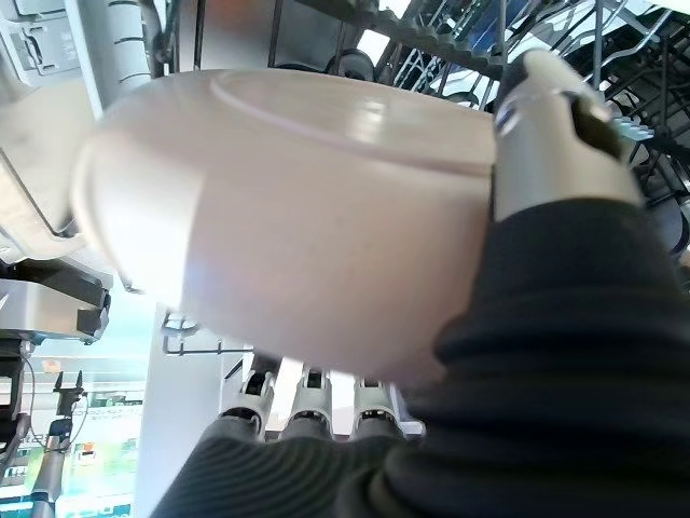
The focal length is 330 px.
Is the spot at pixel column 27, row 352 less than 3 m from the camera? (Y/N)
Y
